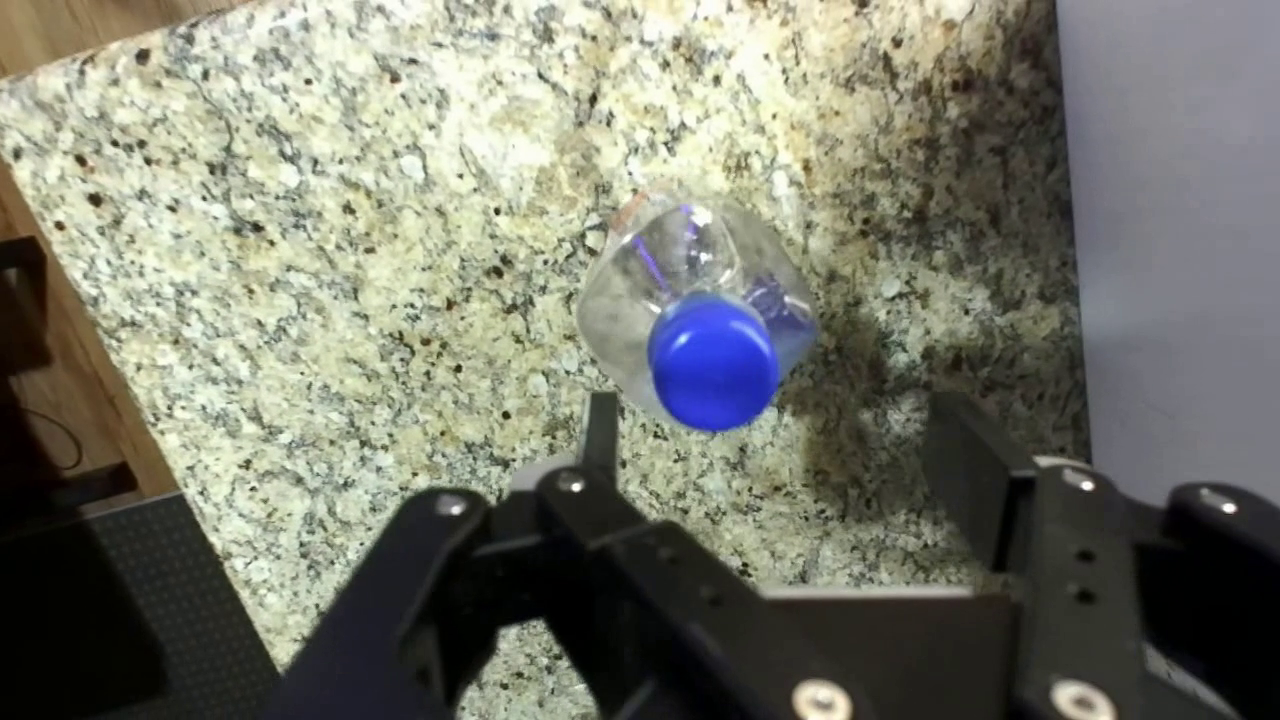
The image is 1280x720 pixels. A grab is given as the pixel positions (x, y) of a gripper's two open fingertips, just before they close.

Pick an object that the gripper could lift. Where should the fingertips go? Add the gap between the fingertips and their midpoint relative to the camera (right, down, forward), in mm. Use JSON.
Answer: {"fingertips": [[591, 388], [825, 266]], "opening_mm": 71, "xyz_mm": [16, -9, 197]}

